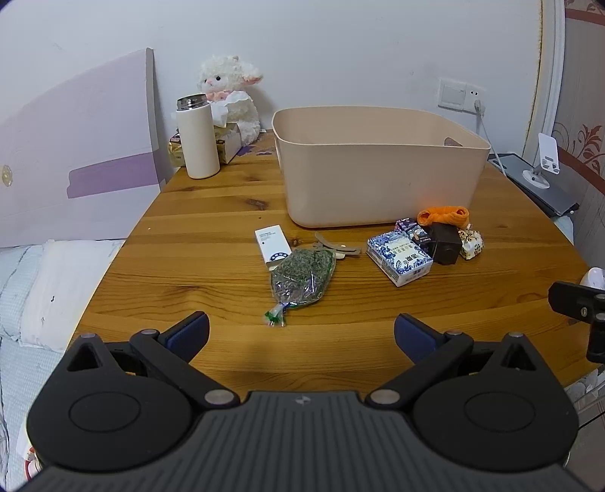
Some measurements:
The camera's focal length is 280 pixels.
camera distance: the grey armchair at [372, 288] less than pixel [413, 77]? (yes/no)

Not in this picture

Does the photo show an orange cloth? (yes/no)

Yes

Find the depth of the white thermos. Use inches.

17.4

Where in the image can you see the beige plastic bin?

[378, 170]

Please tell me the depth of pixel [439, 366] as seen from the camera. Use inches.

2.8

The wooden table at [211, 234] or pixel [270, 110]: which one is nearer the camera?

wooden table at [211, 234]

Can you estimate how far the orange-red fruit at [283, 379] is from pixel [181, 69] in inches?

No orange-red fruit visible

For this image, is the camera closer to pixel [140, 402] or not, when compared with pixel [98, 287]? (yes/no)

Yes

